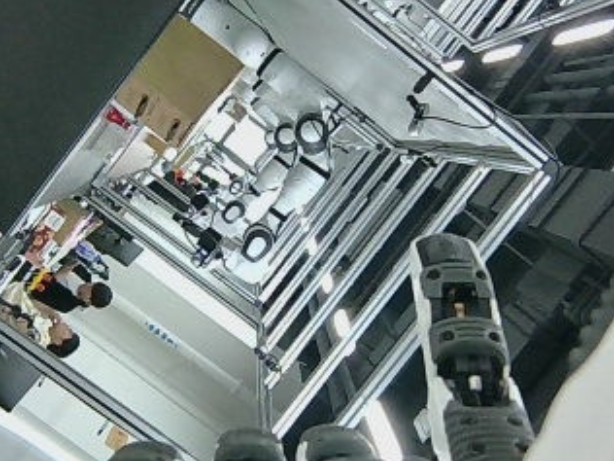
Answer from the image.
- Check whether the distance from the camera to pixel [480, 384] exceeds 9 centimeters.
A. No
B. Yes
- B. Yes
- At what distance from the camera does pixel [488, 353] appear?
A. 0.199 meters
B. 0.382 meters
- A. 0.199 meters
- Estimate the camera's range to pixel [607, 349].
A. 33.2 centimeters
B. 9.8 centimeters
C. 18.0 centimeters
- B. 9.8 centimeters
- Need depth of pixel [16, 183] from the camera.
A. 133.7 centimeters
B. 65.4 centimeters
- B. 65.4 centimeters
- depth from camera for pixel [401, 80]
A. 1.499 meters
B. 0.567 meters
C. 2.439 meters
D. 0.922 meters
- C. 2.439 meters
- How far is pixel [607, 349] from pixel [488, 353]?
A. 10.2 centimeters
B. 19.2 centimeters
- A. 10.2 centimeters
